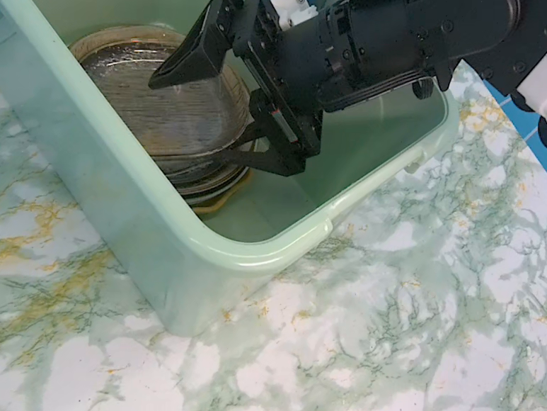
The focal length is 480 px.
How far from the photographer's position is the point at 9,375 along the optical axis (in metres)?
0.350

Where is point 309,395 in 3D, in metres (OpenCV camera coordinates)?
(0.034, 0.156, 0.410)

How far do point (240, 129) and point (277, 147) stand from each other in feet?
0.379

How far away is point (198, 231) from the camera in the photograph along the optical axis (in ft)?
0.774

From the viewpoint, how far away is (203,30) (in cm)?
33.5

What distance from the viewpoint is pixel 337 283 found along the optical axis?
47.7 centimetres

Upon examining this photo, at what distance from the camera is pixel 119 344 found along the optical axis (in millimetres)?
384

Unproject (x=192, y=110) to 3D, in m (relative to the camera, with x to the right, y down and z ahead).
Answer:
(-0.075, -0.085, 0.469)

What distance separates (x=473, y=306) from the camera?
1.703 ft

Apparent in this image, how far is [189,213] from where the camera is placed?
23.9cm

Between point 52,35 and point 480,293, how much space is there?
48.0cm

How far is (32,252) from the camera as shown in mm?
400

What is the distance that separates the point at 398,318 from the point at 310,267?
0.344ft

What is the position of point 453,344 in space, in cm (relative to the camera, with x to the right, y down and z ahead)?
(19.4, 13.8, 48.4)

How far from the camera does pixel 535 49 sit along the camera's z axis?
254 mm

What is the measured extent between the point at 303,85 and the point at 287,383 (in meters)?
0.237

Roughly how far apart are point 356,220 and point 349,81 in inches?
9.38

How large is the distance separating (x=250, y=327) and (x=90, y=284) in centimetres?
13.8
